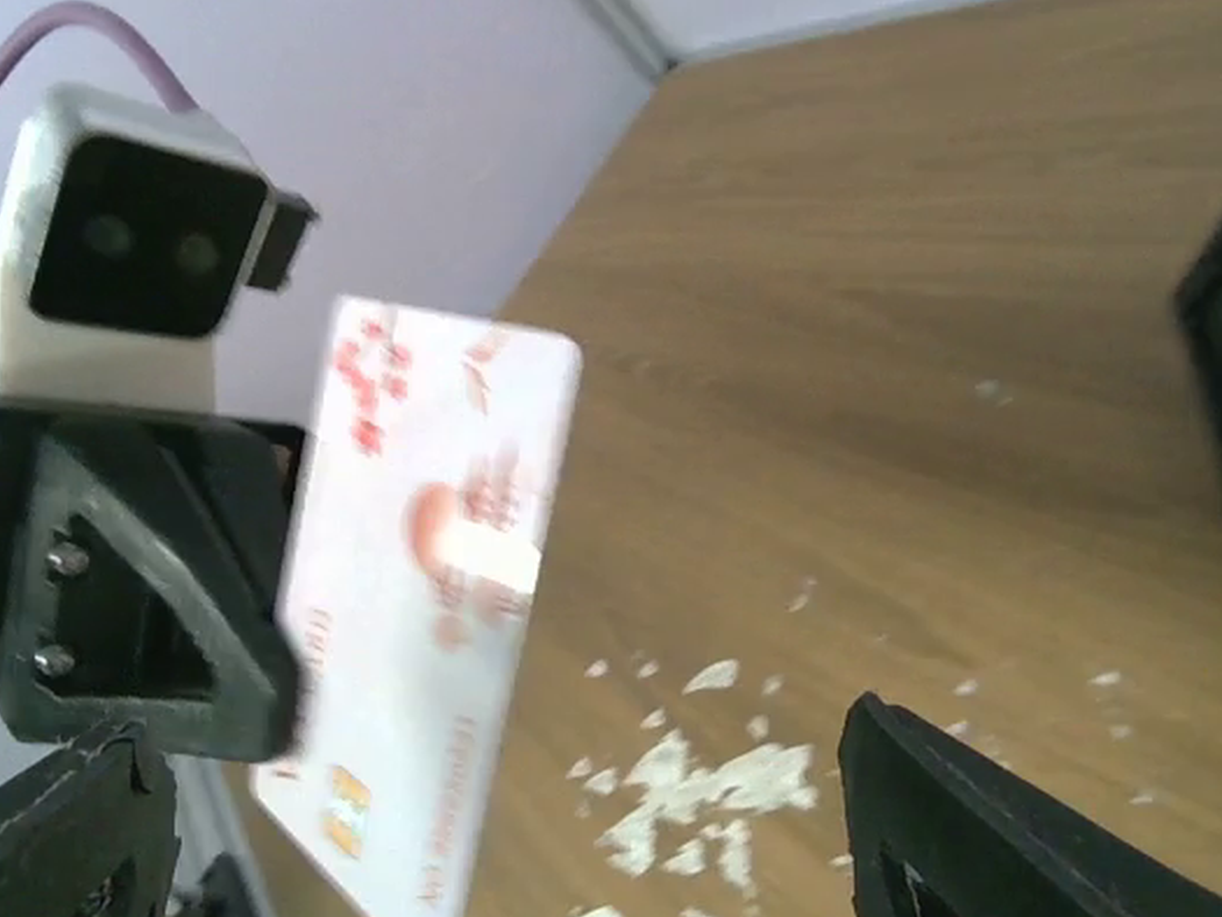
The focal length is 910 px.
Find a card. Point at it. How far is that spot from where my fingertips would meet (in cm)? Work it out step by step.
Where the fingertips would meet: at (508, 761), depth: about 9.6 cm
Card: at (420, 631), depth: about 12.2 cm
Forward = object depth - fingertip depth = 12.2 - 9.6 = 2.6 cm
Right of the fingertips: about -1.2 cm
Down from the fingertips: about -0.8 cm
Total distance = sqrt(forward^2 + right^2 + down^2) = sqrt(2.6^2 + (-1.2)^2 + (-0.8)^2) = 3.0 cm
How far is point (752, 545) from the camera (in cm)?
44.3
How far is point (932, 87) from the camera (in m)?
0.537
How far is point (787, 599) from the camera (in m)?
0.411
